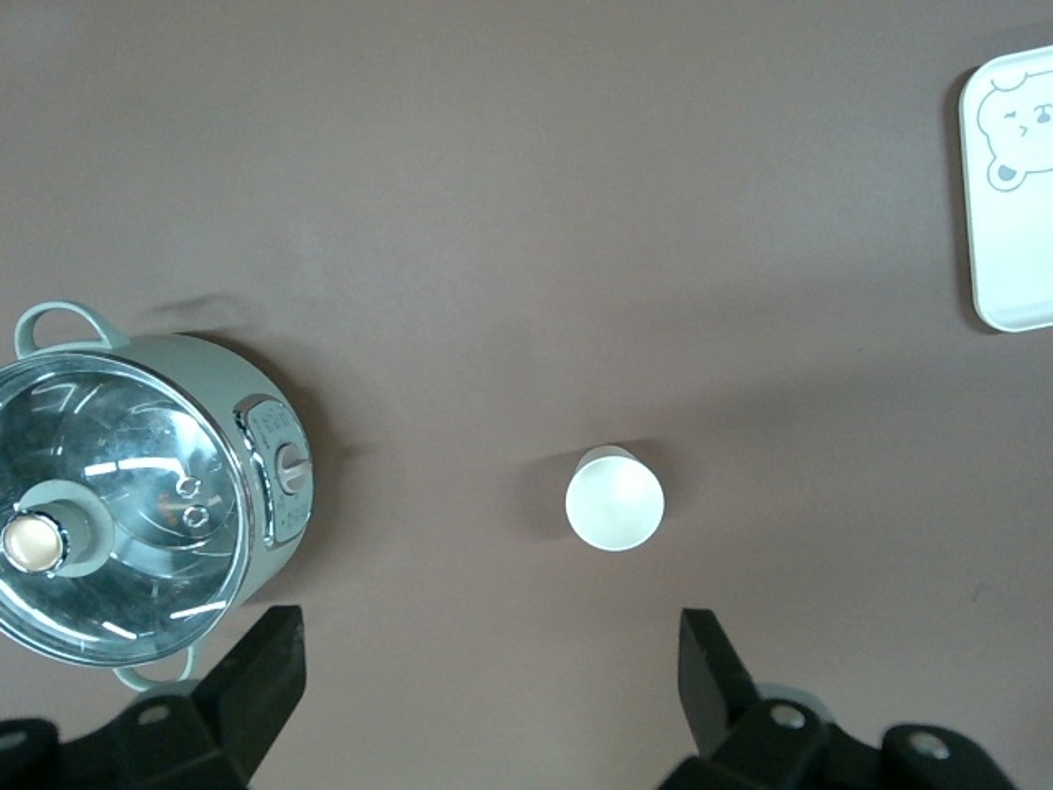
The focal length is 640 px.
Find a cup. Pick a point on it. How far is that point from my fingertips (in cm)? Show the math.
Where the fingertips would meet: pixel (491, 643), depth: about 16.4 cm
Cup: pixel (616, 501), depth: about 49.9 cm
Forward = object depth - fingertip depth = 49.9 - 16.4 = 33.5 cm
Right of the fingertips: about 7.6 cm
Down from the fingertips: about 1.5 cm
Straight-line distance = sqrt(forward^2 + right^2 + down^2) = sqrt(33.5^2 + 7.6^2 + 1.5^2) = 34.4 cm
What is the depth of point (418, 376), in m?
0.575
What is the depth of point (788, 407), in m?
0.566
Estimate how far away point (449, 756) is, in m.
0.635
